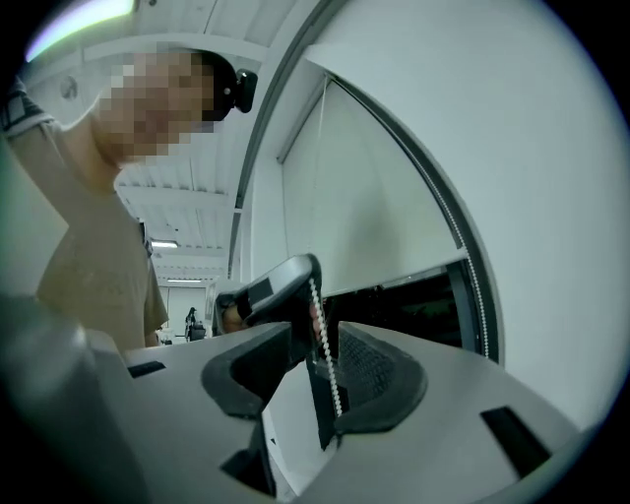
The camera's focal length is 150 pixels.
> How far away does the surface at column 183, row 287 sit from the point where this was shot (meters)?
4.148 meters
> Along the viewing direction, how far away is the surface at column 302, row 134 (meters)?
0.911 meters
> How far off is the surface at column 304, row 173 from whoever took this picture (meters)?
0.830 meters
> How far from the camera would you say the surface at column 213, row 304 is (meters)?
0.165 meters
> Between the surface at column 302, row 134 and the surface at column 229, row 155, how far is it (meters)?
0.917 meters
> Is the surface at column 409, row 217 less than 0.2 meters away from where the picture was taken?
no
